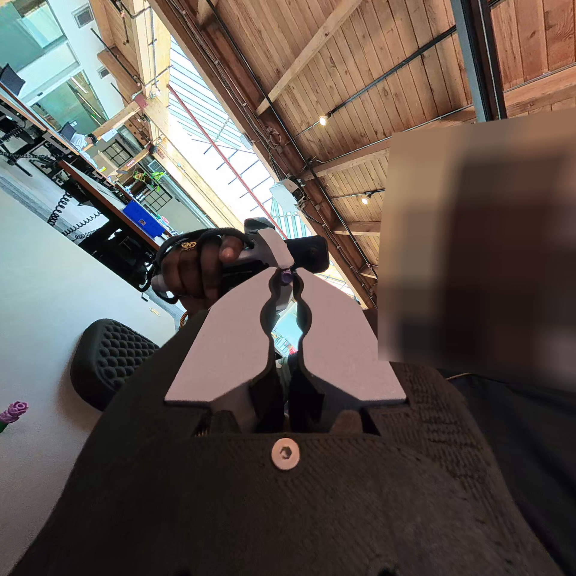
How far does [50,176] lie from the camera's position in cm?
465.5

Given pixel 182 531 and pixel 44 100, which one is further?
pixel 44 100

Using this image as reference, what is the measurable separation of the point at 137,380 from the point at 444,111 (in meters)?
3.102

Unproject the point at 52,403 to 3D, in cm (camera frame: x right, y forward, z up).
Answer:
(-20.0, 20.5, -9.8)

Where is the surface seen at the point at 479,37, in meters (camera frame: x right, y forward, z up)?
(1.148, 1.451, 1.507)

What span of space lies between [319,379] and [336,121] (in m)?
3.840

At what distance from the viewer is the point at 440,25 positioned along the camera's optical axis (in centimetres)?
183.1

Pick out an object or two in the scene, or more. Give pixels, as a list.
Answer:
- purple stud [285, 275]

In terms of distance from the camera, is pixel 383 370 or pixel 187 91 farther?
pixel 187 91

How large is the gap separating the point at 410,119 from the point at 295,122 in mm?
1818

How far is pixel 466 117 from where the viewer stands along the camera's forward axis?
6.409 feet

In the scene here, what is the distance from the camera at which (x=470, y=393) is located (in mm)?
269

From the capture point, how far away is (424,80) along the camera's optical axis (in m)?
2.169

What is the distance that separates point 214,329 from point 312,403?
0.041m

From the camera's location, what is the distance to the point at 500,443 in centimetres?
21.8

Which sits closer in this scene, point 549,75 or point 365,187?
point 549,75

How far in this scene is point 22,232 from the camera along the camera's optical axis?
16.51 inches

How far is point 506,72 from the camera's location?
1765mm
